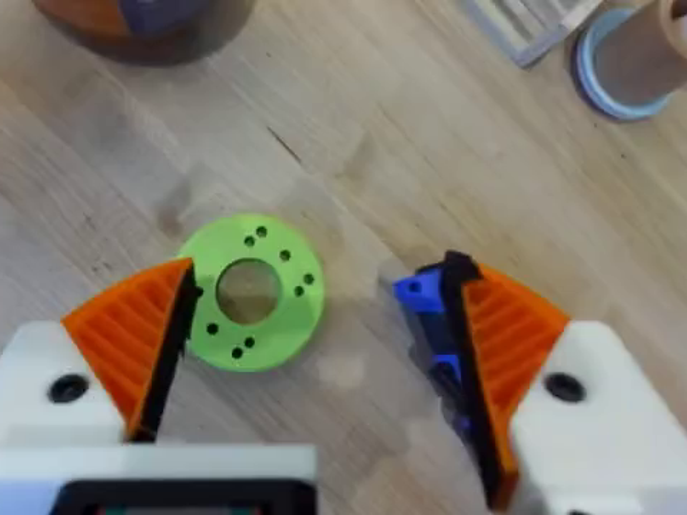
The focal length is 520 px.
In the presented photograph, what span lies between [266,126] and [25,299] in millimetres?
169

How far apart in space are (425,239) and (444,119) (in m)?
0.083

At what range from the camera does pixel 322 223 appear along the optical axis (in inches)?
12.74

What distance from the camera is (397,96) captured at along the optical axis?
34.5 cm

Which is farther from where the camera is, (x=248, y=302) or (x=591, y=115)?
(x=591, y=115)

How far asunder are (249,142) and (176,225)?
2.64 inches

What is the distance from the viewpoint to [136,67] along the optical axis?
0.299 meters

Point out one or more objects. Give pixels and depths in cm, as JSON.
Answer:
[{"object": "flat green disc", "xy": [251, 292], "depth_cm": 30.2}]

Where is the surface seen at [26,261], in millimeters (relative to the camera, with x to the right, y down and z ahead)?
(-173, 2, 274)

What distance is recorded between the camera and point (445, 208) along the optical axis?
348 mm

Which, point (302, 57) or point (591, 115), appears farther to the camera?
point (591, 115)

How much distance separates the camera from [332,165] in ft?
1.079

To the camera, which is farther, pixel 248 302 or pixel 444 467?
pixel 444 467

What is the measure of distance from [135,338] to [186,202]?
0.176 m

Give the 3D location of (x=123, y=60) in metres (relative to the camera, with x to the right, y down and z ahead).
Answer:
(-0.129, -0.116, 0.297)

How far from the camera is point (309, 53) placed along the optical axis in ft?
1.085

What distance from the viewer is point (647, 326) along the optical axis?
385 millimetres

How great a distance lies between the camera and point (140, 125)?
0.297 metres
